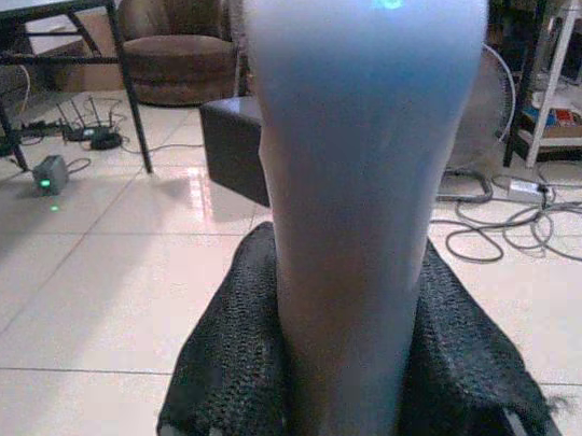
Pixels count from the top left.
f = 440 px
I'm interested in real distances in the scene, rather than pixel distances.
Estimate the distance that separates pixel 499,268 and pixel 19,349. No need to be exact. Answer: 1121 mm
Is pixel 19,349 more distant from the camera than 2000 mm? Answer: no
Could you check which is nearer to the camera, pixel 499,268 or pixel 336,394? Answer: pixel 336,394
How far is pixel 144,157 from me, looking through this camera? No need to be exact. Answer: 1622 mm
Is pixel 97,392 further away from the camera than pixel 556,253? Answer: no
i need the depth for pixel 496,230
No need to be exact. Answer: 1237 mm
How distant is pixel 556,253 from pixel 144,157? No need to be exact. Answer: 1360 mm
